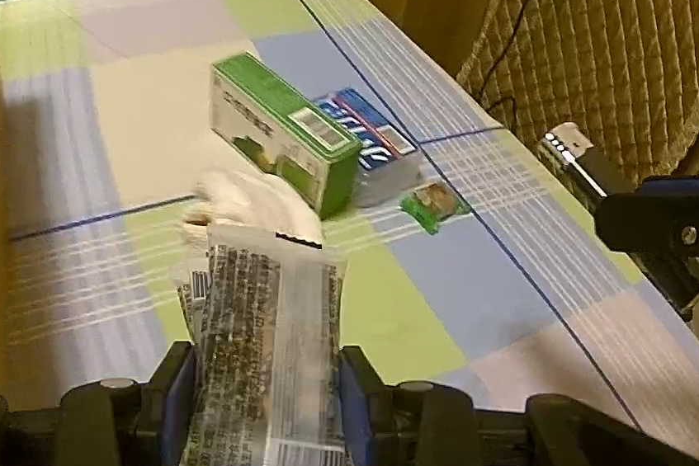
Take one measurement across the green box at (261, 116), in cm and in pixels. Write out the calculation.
Actual span ≈ 12.3 cm
Edges: (210, 74), (352, 190)
Apparent span = √((352 − 210)² + (190 − 74)²) = 183 px
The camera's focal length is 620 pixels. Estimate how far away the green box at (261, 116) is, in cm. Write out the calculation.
Depth = focal length × actual span ÷ apparent span = 620 × 12.3 ÷ 183 = 41.7 cm
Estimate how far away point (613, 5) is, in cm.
73.7
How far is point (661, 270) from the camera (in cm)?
17.1
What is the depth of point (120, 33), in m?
0.533
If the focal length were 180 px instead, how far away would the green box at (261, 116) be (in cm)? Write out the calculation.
Depth = focal length × actual span ÷ apparent span = 180 × 12.3 ÷ 183 = 12.1 cm
